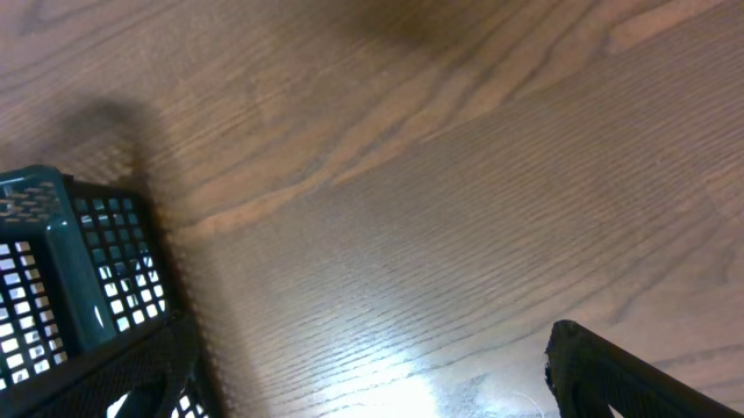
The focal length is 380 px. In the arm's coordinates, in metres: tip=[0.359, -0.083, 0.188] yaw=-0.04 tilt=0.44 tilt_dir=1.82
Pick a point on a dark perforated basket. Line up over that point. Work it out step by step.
Dark perforated basket: pixel (52, 267)
Going straight down, the gripper lands at: (404, 250)
Gap right in the picture ≈ -0.297 m
Gap up in the picture ≈ -0.019 m
Picture right, in the arm's axes = (cos(yaw), sin(yaw)) = (cos(-0.04), sin(-0.04)) = (0.999, -0.040)
Picture up, in the arm's axes = (-sin(yaw), cos(yaw)) = (0.040, 0.999)
Move = gap right * picture right + gap up * picture up = -0.297 * (0.999, -0.040) + (-0.019) * (0.040, 0.999) = (-0.297, -0.007) m
Target = tip + move = (0.359, -0.083) + (-0.297, -0.007) = (0.062, -0.090) m
Length of the move = sqrt((-0.297)^2 + (-0.007)^2) = 0.297 m
Lined up before the move (within 0.02 m)? 0.297 >= 0.02, so no
